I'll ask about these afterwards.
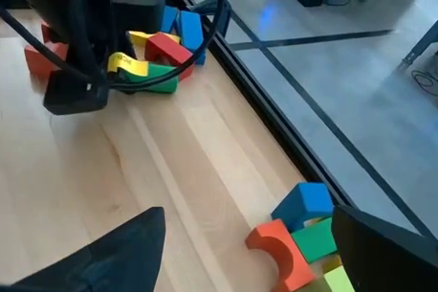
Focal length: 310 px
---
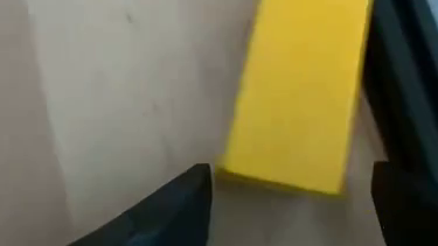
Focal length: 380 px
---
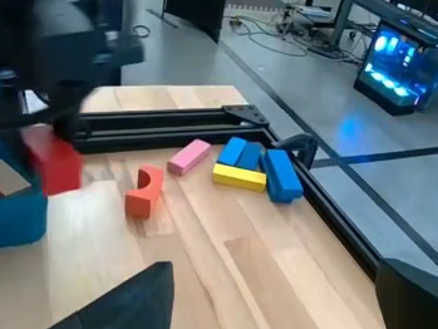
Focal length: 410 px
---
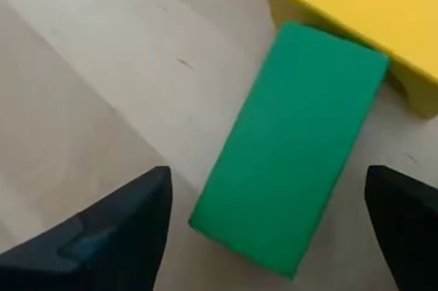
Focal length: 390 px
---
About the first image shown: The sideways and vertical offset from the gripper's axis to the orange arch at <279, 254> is 4.8 centimetres to the right and 11.7 centimetres down.
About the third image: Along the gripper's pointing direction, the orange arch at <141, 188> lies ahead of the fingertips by 34.5 centimetres.
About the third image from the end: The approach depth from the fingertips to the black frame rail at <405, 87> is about 1.5 centimetres.
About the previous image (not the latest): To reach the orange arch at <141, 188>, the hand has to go left.
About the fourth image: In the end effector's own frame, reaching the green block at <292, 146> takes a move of 0.5 centimetres to the right, 1.5 centimetres up and 0.7 centimetres back.
